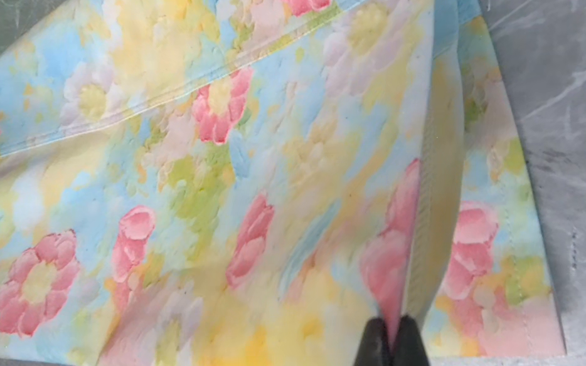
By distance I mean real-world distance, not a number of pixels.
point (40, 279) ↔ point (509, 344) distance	29.5 cm
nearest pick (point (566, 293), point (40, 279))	Point (566, 293)
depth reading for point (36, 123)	35.3 cm
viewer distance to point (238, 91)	23.6 cm
